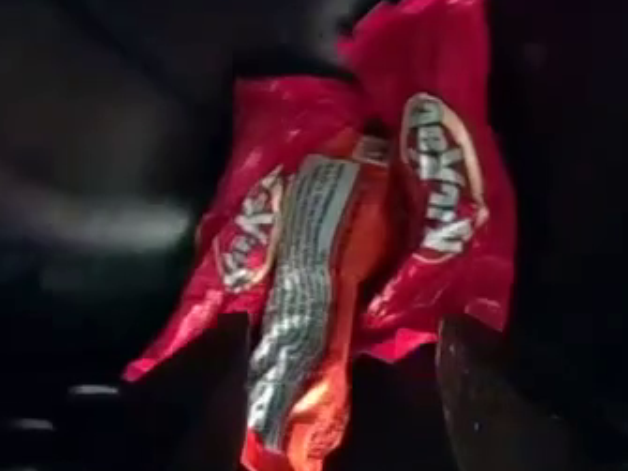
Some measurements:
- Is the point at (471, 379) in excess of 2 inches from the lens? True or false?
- True
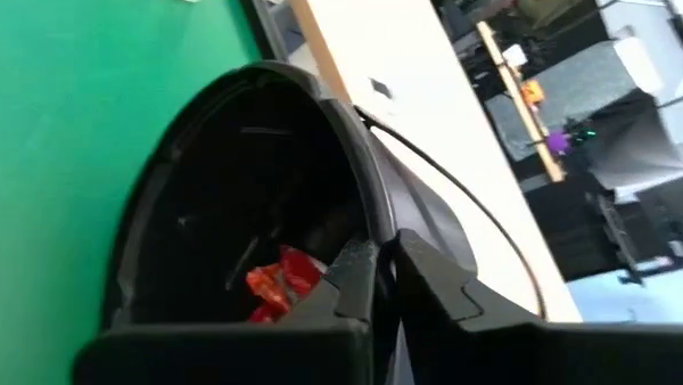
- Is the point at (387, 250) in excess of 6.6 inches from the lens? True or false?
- False
